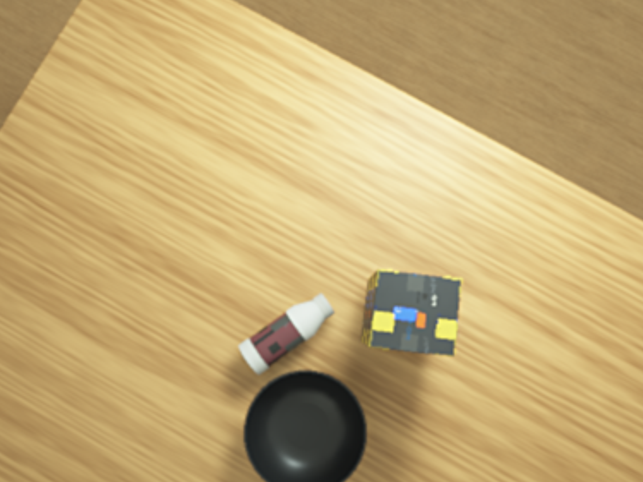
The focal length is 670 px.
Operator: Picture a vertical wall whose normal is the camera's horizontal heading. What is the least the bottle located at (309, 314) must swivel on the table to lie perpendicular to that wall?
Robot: 59°.
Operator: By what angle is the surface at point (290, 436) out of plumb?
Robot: 88°.
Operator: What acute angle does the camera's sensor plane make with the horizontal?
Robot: 7°.
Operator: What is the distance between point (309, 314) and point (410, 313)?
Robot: 17.2 cm.
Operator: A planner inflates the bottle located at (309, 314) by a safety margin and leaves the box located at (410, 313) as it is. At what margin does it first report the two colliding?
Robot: 3.6 cm.
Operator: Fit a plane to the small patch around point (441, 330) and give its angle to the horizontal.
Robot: 0°.
